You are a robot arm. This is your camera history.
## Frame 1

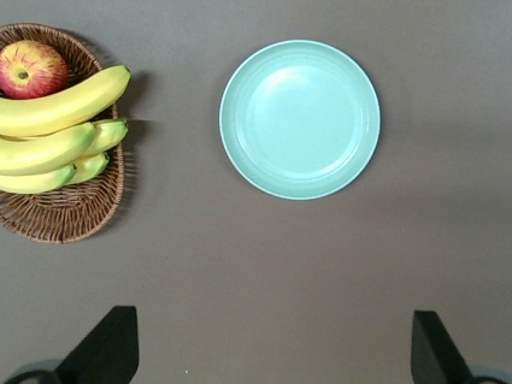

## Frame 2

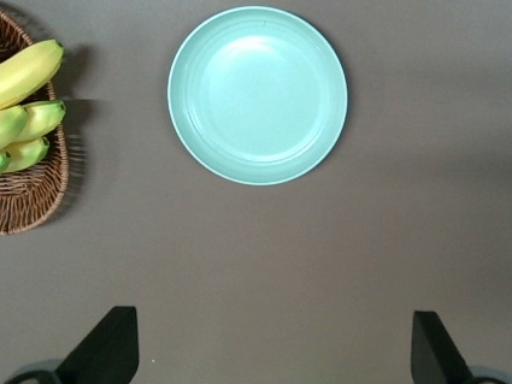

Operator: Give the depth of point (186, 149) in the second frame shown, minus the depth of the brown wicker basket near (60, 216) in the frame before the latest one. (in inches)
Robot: -3.5 inches.
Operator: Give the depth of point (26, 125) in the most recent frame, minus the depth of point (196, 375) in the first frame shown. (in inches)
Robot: -7.9 inches.
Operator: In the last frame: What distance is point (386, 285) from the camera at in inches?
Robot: 23.5 inches.
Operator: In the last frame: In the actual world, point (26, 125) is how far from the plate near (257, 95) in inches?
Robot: 9.6 inches.
